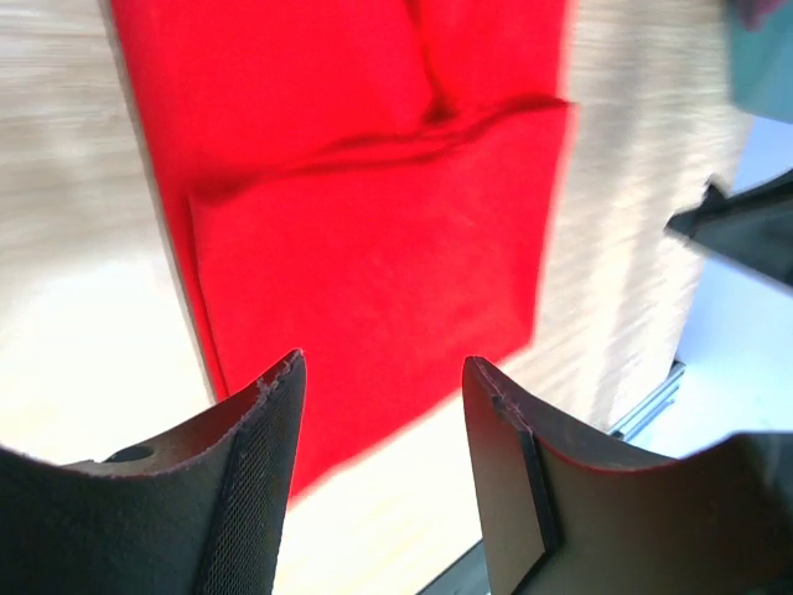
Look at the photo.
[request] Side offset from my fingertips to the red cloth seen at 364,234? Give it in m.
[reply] 0.012 meters to the left
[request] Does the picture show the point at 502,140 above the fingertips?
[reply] yes
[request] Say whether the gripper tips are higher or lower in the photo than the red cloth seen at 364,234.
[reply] lower
